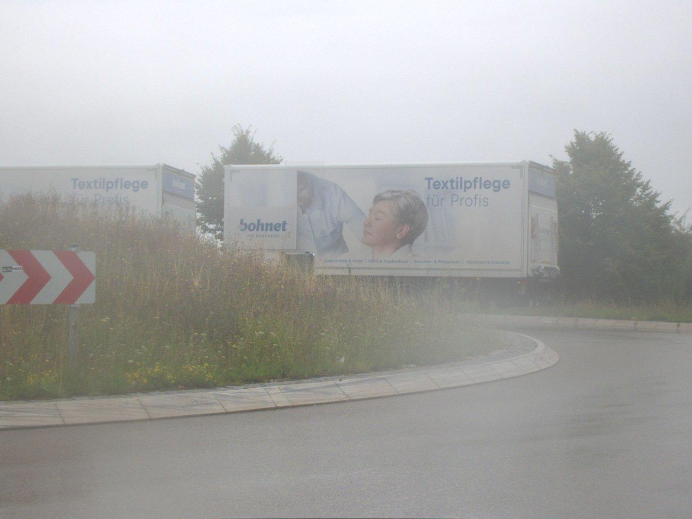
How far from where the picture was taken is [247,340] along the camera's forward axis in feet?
47.9

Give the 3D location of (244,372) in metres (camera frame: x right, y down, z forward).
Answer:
(-0.97, 1.07, 14.18)

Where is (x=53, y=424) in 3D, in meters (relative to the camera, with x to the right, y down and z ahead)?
(-2.29, 1.29, 11.62)

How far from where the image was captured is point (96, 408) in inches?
472

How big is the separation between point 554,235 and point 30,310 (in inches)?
772

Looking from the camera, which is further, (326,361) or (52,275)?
(326,361)

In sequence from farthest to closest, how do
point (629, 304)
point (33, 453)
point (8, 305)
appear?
1. point (629, 304)
2. point (8, 305)
3. point (33, 453)

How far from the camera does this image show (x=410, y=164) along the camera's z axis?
3306cm

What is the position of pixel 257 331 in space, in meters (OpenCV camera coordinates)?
(-0.88, 0.72, 14.80)

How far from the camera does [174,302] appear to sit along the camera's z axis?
552 inches

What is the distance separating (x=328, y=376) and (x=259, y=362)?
0.72 metres

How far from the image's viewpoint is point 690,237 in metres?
45.9

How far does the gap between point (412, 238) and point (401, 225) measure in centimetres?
38

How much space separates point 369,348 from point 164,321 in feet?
8.52

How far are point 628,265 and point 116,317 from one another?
28948mm

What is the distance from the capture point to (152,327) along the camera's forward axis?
636 inches

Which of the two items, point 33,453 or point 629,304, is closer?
point 33,453

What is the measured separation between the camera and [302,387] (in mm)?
14017

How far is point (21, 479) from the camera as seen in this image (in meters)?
9.23

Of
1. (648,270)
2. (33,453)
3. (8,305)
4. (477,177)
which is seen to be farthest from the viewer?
(648,270)

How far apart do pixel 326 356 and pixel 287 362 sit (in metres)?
1.34

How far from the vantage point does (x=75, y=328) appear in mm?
15495
